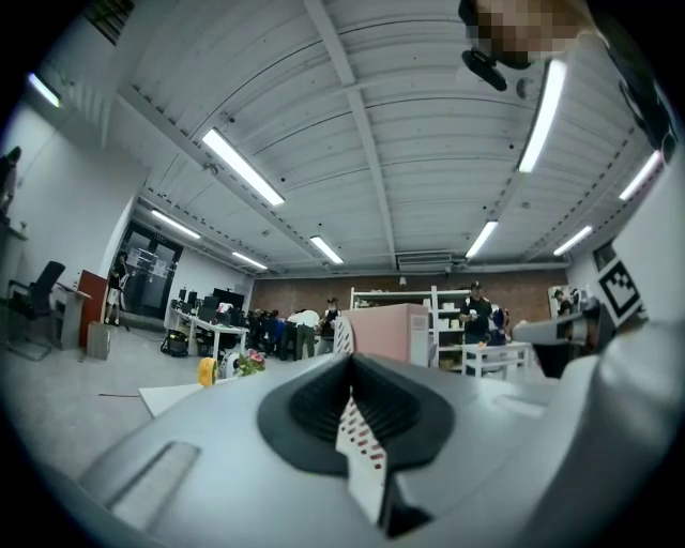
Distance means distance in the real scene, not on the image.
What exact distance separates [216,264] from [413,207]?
5727mm

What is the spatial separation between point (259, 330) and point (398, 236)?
13.622ft

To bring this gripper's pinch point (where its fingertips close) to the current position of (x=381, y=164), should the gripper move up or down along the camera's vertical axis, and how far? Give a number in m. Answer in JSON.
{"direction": "up", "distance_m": 1.396}

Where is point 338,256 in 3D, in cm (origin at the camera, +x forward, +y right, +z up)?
(348.5, -16.4, 38.4)

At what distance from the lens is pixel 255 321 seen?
13.007 feet

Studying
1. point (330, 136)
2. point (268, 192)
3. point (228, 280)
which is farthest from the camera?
point (228, 280)

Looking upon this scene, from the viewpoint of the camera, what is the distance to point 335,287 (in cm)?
466.0

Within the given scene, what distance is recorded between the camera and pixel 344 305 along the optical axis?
441.6 centimetres

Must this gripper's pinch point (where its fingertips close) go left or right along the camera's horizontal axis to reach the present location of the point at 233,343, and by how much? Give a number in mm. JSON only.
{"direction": "left", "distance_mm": 2244}

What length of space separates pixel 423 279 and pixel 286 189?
12.033 ft

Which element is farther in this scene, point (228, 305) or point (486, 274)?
point (228, 305)

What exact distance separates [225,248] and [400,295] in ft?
16.08

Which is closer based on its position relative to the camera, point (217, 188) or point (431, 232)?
point (217, 188)

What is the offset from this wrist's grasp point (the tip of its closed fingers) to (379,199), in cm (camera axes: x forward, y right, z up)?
(194.6, 44.0, 106.4)

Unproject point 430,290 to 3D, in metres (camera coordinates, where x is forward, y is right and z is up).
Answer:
(3.800, 2.129, -0.420)

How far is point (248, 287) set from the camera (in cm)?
502.4

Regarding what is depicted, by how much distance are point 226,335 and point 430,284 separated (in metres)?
4.74

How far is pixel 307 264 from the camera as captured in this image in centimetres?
469.5

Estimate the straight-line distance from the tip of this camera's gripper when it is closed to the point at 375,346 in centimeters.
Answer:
20.5

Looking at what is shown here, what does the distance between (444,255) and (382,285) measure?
69.19 inches

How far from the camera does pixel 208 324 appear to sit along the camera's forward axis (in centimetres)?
208.2

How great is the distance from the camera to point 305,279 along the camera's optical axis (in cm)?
496.2

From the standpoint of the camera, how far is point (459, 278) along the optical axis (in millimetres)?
3652

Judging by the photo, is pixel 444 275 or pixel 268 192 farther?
pixel 444 275

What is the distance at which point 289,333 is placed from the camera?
143.99 inches

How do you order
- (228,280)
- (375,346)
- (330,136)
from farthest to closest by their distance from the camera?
(228,280) > (330,136) > (375,346)

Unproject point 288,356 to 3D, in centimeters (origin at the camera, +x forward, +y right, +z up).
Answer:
(365.6, -144.4, -207.7)
